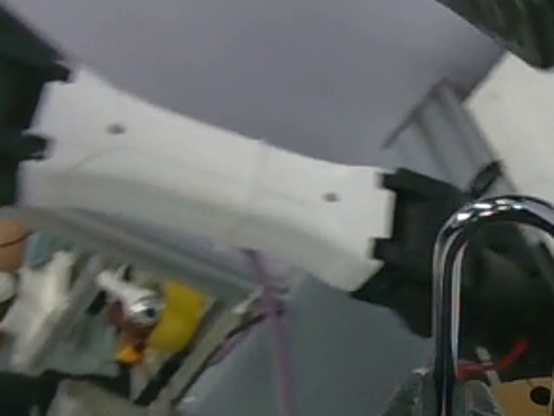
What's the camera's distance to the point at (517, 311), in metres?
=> 0.527 m
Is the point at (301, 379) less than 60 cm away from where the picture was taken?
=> No
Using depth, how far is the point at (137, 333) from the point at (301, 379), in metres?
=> 0.323 m
